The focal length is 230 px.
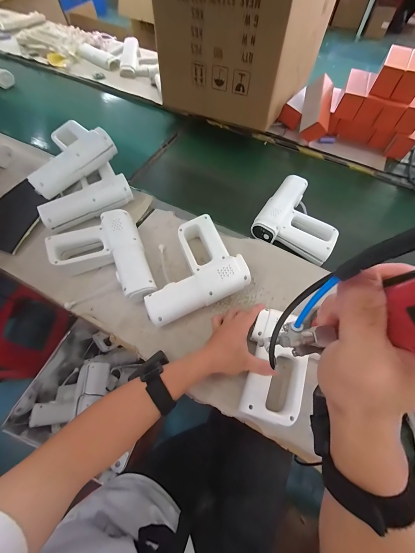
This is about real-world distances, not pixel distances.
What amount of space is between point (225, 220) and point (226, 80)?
1.317 ft

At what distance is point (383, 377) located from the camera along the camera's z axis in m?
0.117

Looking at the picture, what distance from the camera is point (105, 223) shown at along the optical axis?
51.1 centimetres

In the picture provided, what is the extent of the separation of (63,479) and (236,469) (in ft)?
1.122

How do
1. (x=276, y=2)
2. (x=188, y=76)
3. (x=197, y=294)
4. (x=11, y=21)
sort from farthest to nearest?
1. (x=11, y=21)
2. (x=188, y=76)
3. (x=276, y=2)
4. (x=197, y=294)

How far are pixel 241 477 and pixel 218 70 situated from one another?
985 millimetres

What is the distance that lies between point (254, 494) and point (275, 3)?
1019 mm

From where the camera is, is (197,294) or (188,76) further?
(188,76)

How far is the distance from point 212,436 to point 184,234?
0.487 metres

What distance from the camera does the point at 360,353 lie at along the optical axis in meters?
0.119

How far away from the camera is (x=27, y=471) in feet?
0.852

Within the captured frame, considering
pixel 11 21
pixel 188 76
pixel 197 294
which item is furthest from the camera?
pixel 11 21

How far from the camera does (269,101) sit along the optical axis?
63.9cm

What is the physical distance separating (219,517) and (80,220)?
67.0cm

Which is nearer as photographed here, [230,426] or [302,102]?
[230,426]

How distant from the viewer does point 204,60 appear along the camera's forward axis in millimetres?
637

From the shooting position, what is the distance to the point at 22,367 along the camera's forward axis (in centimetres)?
100.2

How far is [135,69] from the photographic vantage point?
940mm

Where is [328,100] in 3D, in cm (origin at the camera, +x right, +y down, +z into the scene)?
(37.3, -54.0, 71.2)

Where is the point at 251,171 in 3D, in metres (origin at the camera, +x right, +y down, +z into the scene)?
(0.152, -0.366, 0.805)

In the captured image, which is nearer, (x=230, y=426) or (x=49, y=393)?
(x=230, y=426)

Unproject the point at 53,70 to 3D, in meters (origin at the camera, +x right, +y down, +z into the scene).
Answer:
(-0.676, -0.906, 1.017)

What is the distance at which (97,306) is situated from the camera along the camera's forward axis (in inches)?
19.09
